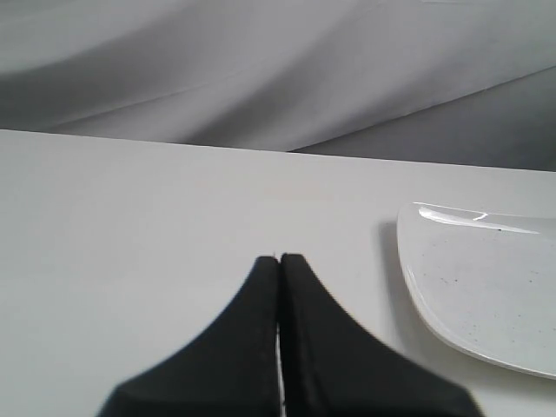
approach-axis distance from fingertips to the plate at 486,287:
24 cm.
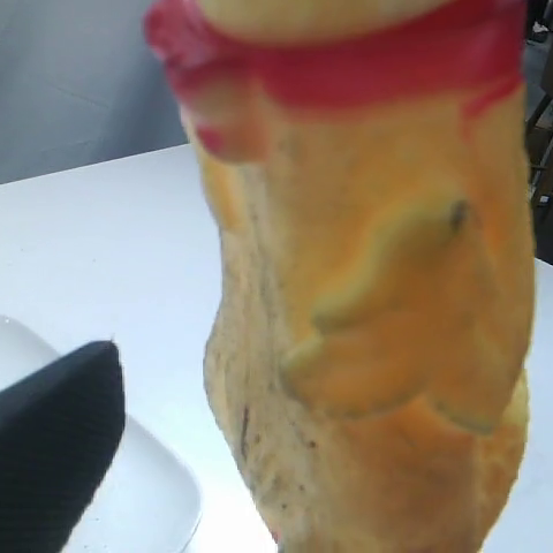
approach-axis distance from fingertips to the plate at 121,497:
16 cm.
